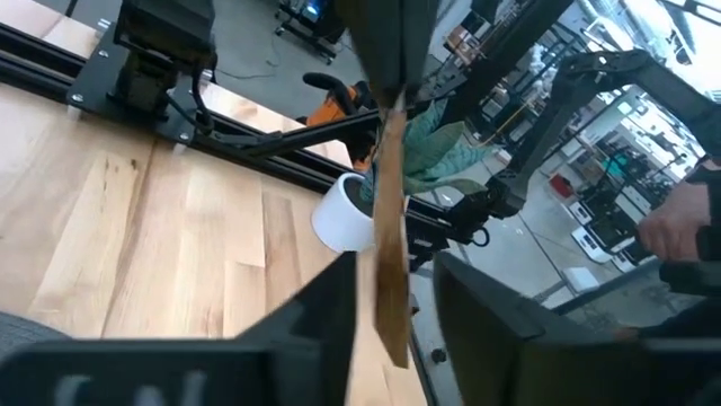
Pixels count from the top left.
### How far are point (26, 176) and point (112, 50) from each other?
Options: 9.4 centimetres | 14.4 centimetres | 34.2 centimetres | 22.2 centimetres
22.2 centimetres

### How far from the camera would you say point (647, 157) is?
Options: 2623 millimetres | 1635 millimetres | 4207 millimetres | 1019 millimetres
4207 millimetres

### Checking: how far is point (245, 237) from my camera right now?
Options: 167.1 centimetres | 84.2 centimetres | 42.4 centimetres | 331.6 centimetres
42.4 centimetres

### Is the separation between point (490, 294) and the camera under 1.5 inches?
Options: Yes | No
No

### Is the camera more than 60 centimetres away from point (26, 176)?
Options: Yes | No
No

